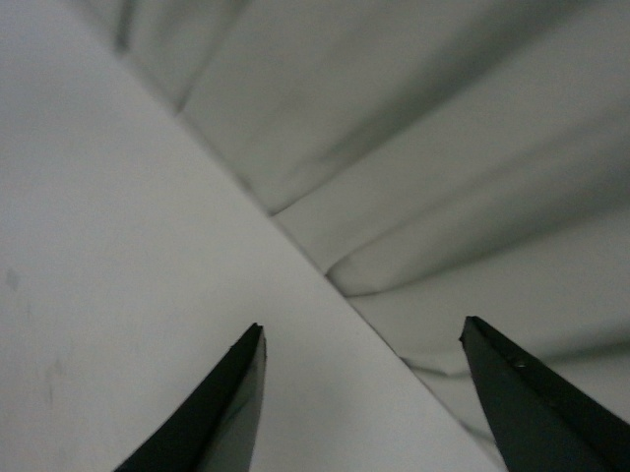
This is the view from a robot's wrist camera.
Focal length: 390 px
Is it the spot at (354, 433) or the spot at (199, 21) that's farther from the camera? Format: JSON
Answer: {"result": "spot at (354, 433)"}
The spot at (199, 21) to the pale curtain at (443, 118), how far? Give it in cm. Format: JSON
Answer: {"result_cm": 21.0}
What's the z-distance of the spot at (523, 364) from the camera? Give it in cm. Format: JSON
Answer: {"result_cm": 7.8}
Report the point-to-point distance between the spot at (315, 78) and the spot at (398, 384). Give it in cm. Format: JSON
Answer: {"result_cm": 34.0}
